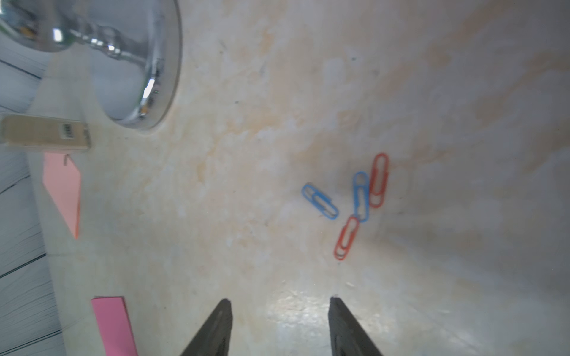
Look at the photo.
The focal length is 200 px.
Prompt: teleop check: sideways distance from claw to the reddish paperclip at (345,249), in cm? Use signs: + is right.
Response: +4

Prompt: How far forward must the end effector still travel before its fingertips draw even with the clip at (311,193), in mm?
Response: 53

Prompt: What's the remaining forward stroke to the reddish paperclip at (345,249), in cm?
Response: 3

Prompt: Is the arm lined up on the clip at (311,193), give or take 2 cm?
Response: no

